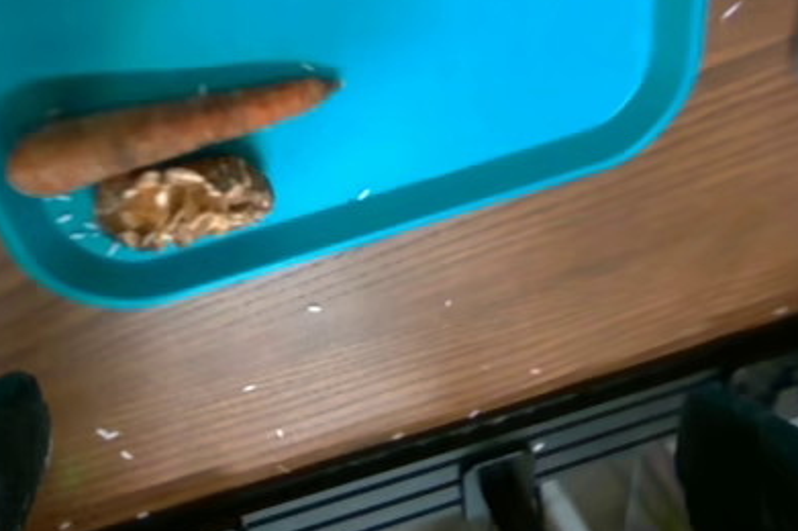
<question>How far ahead, along the approach direction, is the orange-brown carrot-like stick at column 88, row 150 from the gripper fingers? Use a full sentence.</question>
<answer>Looking down the gripper's axis, the fingertips are behind the orange-brown carrot-like stick at column 88, row 150 by 0.145 meters.</answer>
<question>Which way to the orange-brown carrot-like stick at column 88, row 150 from the tool tip, left or right? Use a full sentence.</question>
<answer>Horizontally, the orange-brown carrot-like stick at column 88, row 150 is offset from the gripper to the left.</answer>
